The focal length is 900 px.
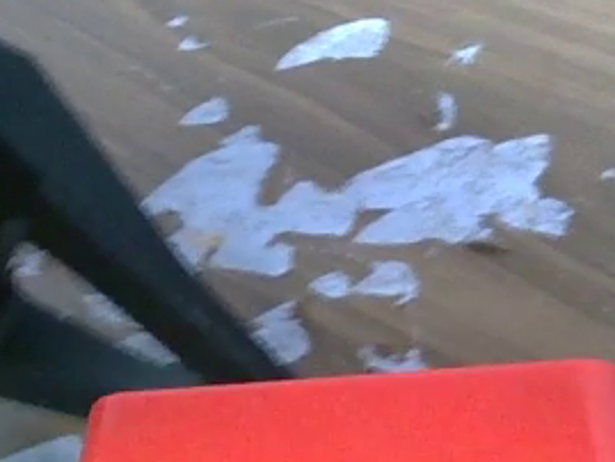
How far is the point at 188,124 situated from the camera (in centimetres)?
21.8

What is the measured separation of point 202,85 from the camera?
224 millimetres

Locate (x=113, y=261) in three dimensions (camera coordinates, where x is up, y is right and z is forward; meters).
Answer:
(-0.005, -0.029, 0.136)

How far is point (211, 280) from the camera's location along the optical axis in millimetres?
187

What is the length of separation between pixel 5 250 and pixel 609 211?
0.11 metres

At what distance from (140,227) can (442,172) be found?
71 mm

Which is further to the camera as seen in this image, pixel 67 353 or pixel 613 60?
pixel 613 60

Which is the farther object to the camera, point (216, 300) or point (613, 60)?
point (613, 60)

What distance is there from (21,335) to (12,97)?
5.1cm

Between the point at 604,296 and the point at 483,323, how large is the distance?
22 mm

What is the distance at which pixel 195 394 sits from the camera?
94 mm

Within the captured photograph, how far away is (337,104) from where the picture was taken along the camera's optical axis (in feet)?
0.68

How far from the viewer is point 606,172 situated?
6.82 inches

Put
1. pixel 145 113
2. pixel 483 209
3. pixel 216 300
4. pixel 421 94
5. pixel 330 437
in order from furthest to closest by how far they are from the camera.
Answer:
pixel 145 113 → pixel 421 94 → pixel 483 209 → pixel 216 300 → pixel 330 437

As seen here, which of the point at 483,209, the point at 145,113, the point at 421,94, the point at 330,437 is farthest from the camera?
the point at 145,113

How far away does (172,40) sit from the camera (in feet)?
0.78

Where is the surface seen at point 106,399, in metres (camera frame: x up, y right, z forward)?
(-0.018, -0.022, 0.096)

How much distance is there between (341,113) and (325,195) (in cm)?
2.3

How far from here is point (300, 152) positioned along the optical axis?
0.20 metres

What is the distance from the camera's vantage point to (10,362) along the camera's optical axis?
0.16m

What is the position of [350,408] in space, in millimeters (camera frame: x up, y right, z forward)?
(-18, 4, 89)

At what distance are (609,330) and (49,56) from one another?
170mm
